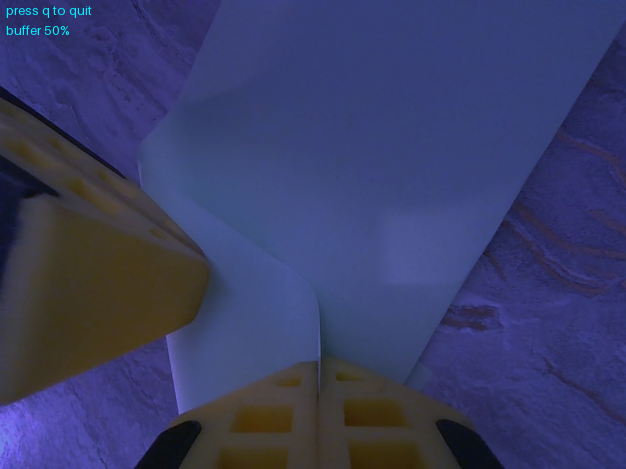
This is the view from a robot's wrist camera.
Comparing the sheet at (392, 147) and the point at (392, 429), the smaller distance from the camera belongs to the point at (392, 429).
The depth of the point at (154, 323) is 8.2 centimeters.
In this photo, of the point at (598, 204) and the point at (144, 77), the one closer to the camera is the point at (598, 204).
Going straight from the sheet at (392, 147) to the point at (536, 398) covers 6.3 centimeters.
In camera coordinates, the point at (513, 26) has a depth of 8.2 centimeters.
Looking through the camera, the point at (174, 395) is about 11.5 centimeters away.
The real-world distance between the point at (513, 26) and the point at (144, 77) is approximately 10.7 centimeters.
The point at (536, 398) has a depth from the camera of 7.8 centimeters.
